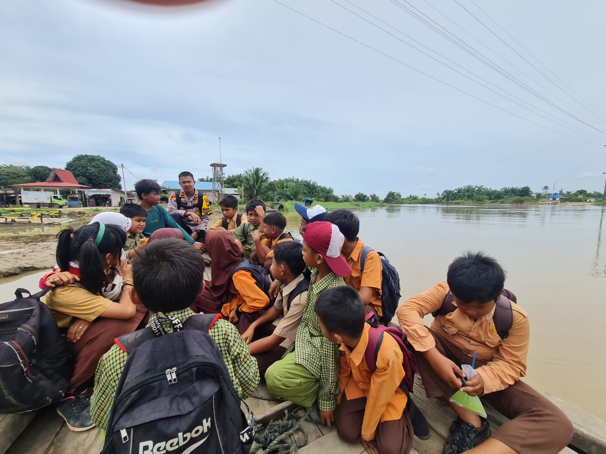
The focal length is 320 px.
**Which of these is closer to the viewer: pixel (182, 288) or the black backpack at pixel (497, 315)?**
pixel (182, 288)

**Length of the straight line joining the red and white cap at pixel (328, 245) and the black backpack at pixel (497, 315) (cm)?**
65.1

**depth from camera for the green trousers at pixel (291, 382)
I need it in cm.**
118.6

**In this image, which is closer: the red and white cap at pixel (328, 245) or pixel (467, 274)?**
pixel (467, 274)

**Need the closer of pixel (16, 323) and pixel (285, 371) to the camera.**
pixel (16, 323)

